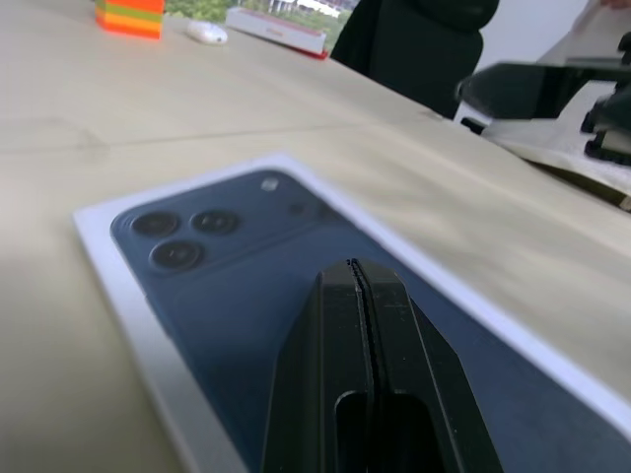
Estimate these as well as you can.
Pixel (545,114) vs pixel (137,255), which is nearer the lens? -> Pixel (137,255).
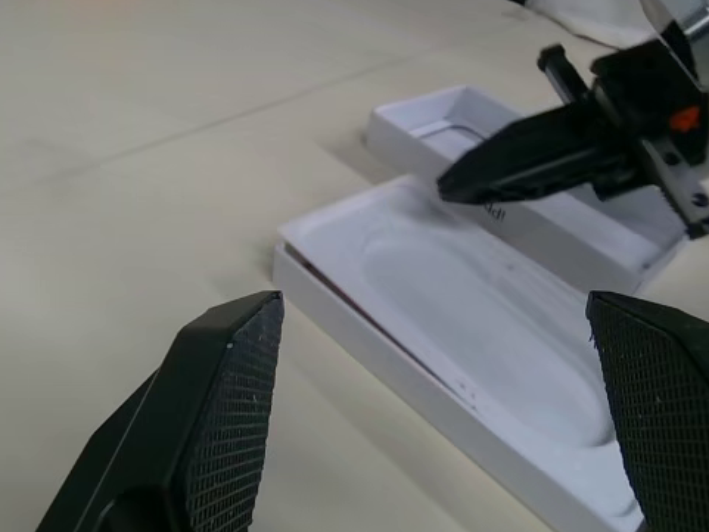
Pixel (423,251) vs pixel (363,311), which is nearer the lens? -> Pixel (363,311).
